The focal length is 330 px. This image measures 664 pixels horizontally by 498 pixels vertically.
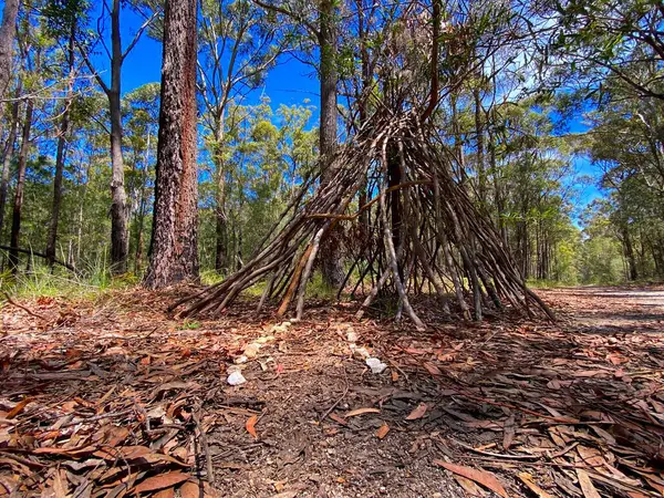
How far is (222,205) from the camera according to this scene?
427 inches

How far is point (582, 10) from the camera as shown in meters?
2.52

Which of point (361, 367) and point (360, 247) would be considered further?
point (360, 247)

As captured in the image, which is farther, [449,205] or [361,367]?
[449,205]

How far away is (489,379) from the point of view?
123 centimetres

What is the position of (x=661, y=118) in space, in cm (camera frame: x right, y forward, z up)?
(1356, 1351, 536)

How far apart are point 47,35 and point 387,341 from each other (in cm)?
1225

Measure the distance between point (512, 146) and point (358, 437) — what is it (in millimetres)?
3515

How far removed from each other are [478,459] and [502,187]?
1645 centimetres

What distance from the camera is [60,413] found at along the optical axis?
98 centimetres

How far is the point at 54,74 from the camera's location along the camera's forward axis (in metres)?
9.31

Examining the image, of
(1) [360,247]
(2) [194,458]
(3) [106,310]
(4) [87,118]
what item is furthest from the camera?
(4) [87,118]

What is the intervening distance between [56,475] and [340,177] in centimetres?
243

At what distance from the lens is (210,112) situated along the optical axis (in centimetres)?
1257

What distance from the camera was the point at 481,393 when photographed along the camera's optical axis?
112 cm

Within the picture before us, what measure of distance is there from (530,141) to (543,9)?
4.89 ft

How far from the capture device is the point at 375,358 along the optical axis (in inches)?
56.6

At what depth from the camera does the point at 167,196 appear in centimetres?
340

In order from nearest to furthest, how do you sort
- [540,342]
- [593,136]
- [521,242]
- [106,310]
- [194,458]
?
1. [194,458]
2. [540,342]
3. [106,310]
4. [593,136]
5. [521,242]

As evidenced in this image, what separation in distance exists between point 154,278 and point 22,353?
1.93 metres

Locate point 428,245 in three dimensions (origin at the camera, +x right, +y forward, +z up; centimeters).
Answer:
(95, 321, 4)

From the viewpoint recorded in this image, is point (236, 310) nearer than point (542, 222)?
Yes

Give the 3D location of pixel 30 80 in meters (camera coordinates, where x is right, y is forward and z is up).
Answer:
(-8.24, 8.96, 4.61)
